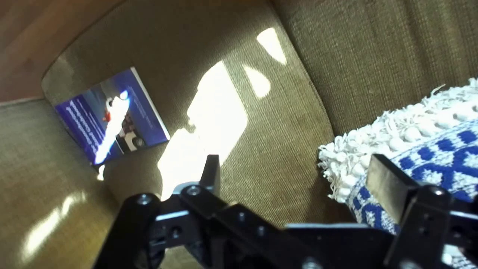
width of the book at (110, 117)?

15.2 centimeters or so.

